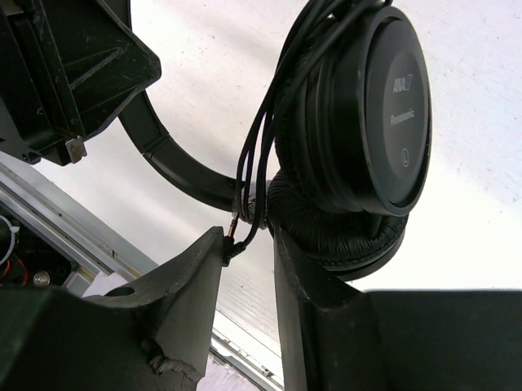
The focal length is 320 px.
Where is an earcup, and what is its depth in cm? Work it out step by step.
Pixel: (334, 239)
Edges: (268, 207), (391, 251)
Apparent span = √((391 − 268)² + (251 − 207)²) = 131 px
Real span ≈ 5.9 cm
Depth = focal length × real span / apparent span = 320 × 5.9 / 131 = 14.4 cm
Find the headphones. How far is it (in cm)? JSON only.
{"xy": [347, 110], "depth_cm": 10.9}
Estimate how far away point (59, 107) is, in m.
0.114
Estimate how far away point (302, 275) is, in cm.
9.0
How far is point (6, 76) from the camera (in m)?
0.092
